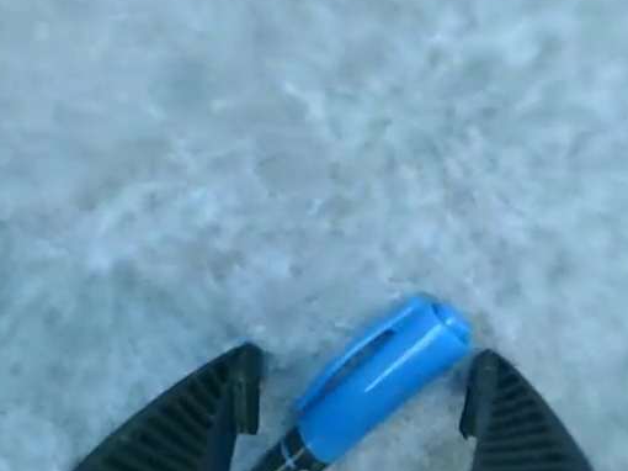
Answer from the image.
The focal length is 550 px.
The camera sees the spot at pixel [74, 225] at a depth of 10.6 cm.
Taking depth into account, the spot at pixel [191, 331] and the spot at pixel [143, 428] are 2.4 cm apart.
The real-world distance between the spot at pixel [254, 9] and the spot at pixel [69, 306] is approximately 6.8 cm.
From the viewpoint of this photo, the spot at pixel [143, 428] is 9.5 cm away.
